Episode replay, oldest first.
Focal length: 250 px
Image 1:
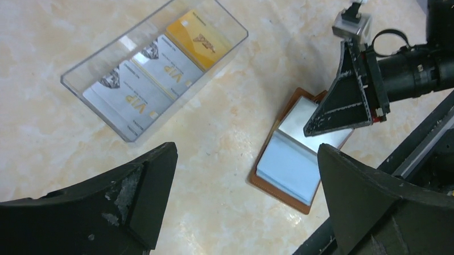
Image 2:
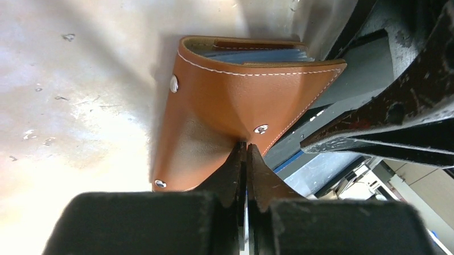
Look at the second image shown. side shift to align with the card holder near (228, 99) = Left by 0.7 cm.
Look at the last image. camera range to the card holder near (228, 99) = 9.8 cm.
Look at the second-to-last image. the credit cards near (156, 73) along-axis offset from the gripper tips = 16.9 cm.
